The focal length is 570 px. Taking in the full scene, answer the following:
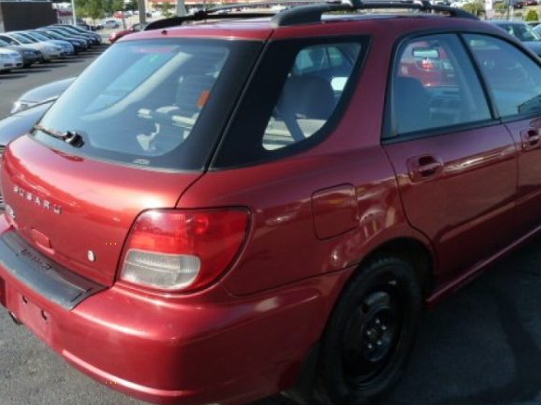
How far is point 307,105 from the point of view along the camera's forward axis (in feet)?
7.54

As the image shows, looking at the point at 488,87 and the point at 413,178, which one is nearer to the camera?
the point at 413,178

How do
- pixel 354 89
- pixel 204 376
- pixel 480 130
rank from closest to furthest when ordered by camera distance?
pixel 204 376
pixel 354 89
pixel 480 130

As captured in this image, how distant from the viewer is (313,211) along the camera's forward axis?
2.13 metres

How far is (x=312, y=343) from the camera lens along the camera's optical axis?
7.34ft

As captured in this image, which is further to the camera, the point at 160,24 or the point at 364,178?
the point at 160,24

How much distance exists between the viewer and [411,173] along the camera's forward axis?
8.31ft

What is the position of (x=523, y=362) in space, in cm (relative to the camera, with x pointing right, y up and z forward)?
(133, -84, 296)

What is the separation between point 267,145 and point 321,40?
595 millimetres

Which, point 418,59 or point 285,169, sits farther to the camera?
point 418,59

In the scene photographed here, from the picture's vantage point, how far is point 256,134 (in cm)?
211

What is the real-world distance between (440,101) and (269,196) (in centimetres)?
133

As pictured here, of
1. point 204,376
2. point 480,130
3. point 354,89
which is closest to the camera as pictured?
point 204,376

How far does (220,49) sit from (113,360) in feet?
4.15

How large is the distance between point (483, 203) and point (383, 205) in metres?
0.94

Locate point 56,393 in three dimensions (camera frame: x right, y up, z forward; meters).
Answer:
(-1.04, -0.93, 2.84)

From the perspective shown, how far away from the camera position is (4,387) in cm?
290

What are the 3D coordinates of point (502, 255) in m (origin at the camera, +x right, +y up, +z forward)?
(1.39, -0.32, 3.40)

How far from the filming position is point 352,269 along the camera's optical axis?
7.51 ft

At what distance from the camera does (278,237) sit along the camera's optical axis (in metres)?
2.04

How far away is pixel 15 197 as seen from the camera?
265 centimetres

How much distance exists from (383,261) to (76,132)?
1.46 meters

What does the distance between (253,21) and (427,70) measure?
0.94 meters
